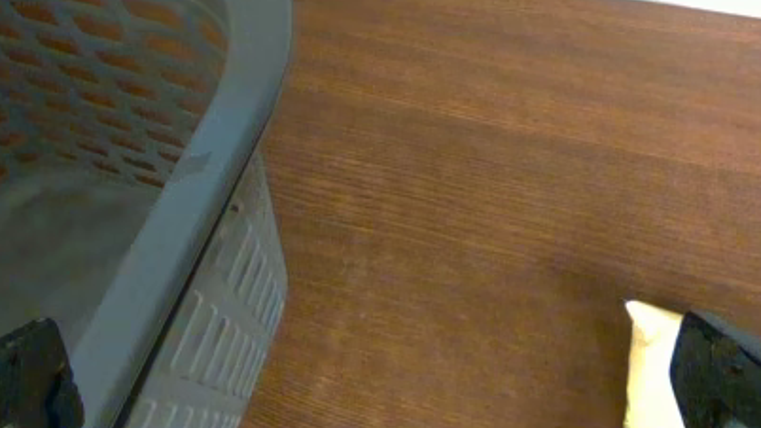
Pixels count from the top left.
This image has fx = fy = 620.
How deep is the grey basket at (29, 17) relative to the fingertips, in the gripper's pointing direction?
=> about 219 mm
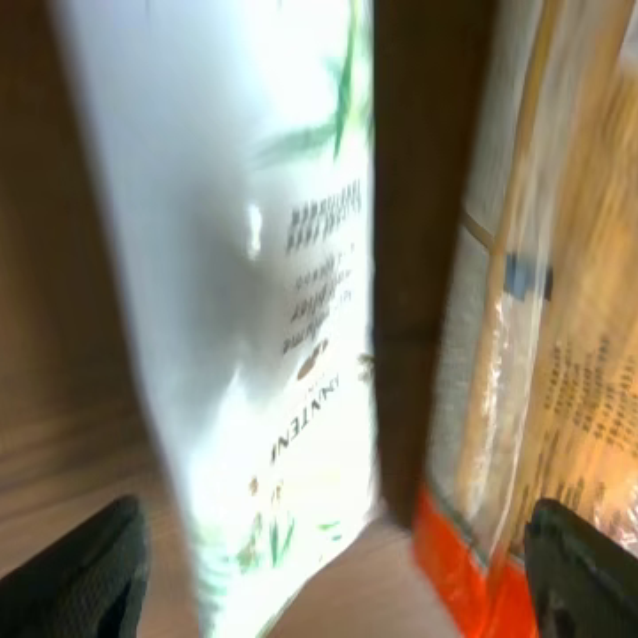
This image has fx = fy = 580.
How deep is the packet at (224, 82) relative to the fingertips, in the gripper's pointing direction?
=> about 60 mm
